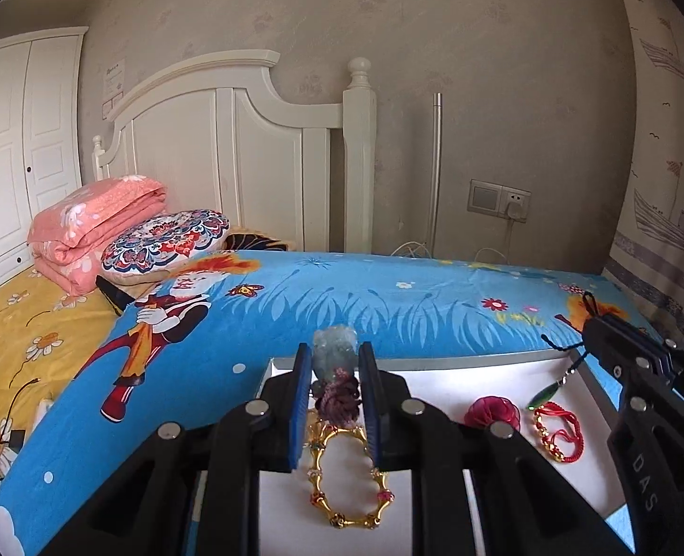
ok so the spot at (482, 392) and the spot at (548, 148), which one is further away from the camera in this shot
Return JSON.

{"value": "spot at (548, 148)"}

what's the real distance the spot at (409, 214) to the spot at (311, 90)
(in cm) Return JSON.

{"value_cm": 46.7}

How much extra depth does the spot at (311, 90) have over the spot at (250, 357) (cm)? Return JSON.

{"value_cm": 45.2}

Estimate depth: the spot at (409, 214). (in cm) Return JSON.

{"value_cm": 78.9}

